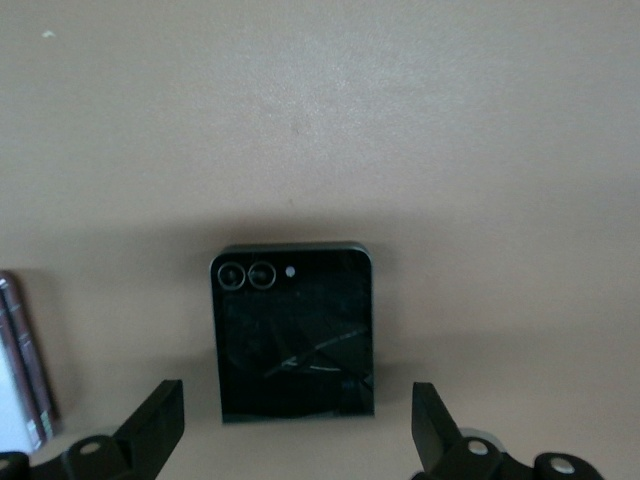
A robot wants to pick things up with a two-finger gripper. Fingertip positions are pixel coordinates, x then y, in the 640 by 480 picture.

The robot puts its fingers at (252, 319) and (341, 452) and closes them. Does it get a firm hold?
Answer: No

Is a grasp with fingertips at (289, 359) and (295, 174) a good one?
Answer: No

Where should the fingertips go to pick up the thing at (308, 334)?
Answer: [[199, 336], [389, 330]]

